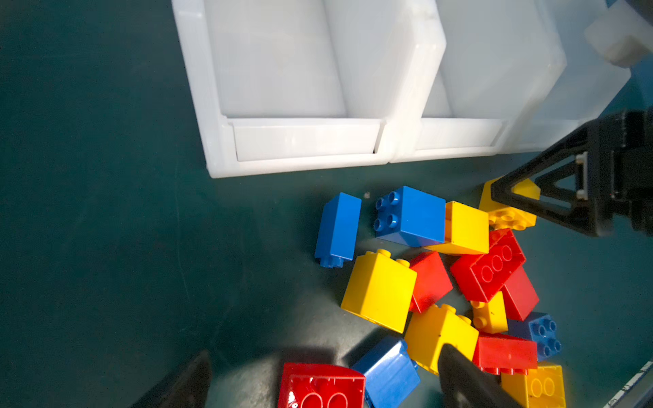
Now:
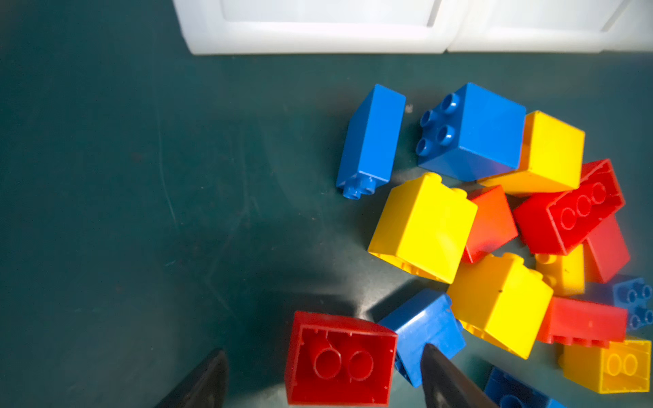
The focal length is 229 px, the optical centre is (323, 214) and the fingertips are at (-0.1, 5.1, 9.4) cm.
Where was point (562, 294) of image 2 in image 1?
[490, 332]
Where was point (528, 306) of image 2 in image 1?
[461, 346]
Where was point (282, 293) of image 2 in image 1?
[272, 348]
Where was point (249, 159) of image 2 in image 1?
[247, 241]
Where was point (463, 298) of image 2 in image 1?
[414, 342]
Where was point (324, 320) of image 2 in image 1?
[308, 369]
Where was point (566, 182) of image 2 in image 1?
[480, 249]
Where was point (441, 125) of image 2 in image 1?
[388, 213]
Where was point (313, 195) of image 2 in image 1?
[296, 265]
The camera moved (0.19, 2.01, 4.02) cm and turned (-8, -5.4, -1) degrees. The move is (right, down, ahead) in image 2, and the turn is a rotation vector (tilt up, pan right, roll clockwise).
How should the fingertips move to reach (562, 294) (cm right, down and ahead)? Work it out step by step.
Match in image 1: (490, 332)
Lens distortion: small
With the camera's turn undone = (490, 332) rotated by (8, 5.4, 1) degrees = (512, 304)
Disparity in x = 512 - 562 = -50 px
Pixels from centre = 512 - 323 = 189 px
Depth = (focal length · move right - pixels from centre · move ahead) / disparity = (229 · 0.19 - 189 · 4.02) / (-50) = (43.51 - 759.78) / (-50) = -716.27 / (-50) = 14.3 cm
Right of the camera ≈ 15.0 cm
Down from the camera ≈ 4.6 cm
From the fingertips = (right, down, depth) - fingertips = (15.0, 4.6, 14.3) - (-0.1, 5.1, 9.4) = (15.1, -0.5, 4.9) cm
Between the fingers? no
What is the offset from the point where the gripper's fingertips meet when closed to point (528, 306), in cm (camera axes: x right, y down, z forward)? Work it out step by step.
Match in image 1: (461, 346)
Lens distortion: small
With the camera's turn undone = (461, 346) rotated by (8, 5.4, 1) degrees = (479, 315)
Disparity in x = 479 - 528 = -49 px
Pixels from centre = 479 - 323 = 156 px
Depth = (focal length · move right - pixels from centre · move ahead) / disparity = (229 · 0.19 - 156 · 4.02) / (-49) = (43.51 - 627.12) / (-49) = -583.61 / (-49) = 11.9 cm
Right of the camera ≈ 10.7 cm
Down from the camera ≈ 4.4 cm
From the fingertips = (right, down, depth) - fingertips = (10.7, 4.4, 11.9) - (-0.1, 5.1, 9.4) = (10.8, -0.7, 2.5) cm
Between the fingers? no
